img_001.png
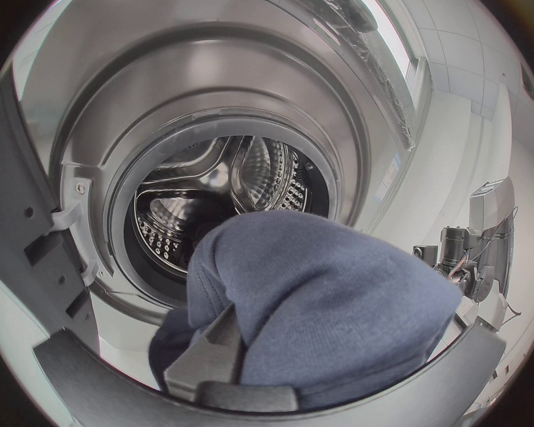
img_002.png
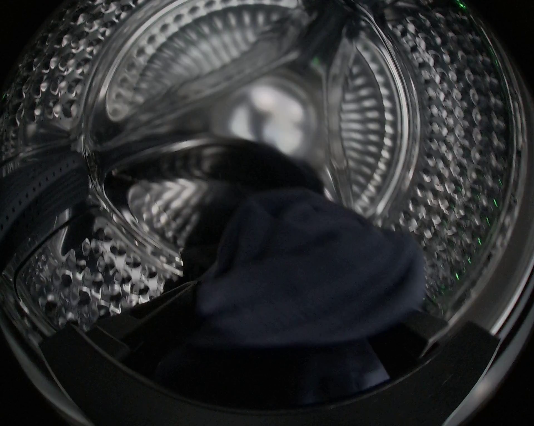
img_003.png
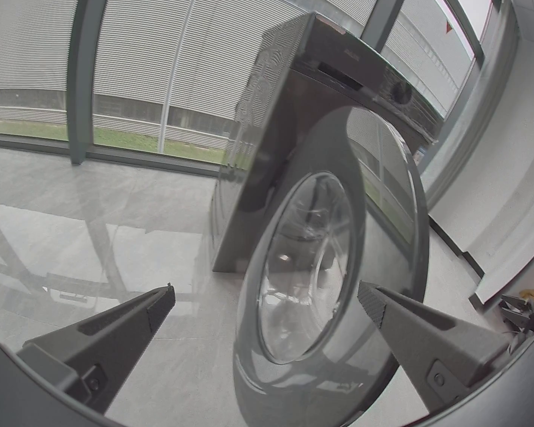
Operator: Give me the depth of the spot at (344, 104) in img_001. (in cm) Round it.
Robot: 13 cm
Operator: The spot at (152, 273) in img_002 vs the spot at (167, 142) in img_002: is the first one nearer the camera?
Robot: No
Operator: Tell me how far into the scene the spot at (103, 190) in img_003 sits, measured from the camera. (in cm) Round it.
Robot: 78 cm
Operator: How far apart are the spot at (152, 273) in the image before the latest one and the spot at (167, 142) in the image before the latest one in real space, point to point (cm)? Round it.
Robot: 18 cm
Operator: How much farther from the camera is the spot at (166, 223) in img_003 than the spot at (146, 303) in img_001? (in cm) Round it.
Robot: 65 cm
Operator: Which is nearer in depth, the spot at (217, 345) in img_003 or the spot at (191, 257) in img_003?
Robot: The spot at (217, 345) in img_003
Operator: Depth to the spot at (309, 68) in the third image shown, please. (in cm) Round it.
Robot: 31 cm
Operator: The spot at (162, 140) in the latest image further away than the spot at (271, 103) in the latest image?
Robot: Yes
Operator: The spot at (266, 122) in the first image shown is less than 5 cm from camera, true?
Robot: No
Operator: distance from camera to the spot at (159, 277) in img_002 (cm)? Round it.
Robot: 17 cm
